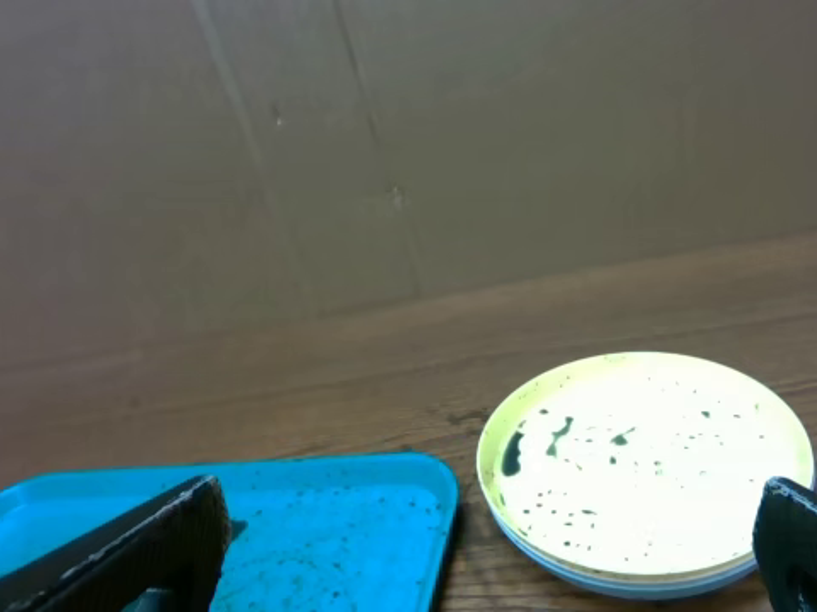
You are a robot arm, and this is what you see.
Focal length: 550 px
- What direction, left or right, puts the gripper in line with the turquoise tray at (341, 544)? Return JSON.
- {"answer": "left"}
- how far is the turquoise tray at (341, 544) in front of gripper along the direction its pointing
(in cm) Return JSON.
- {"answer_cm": 17.0}
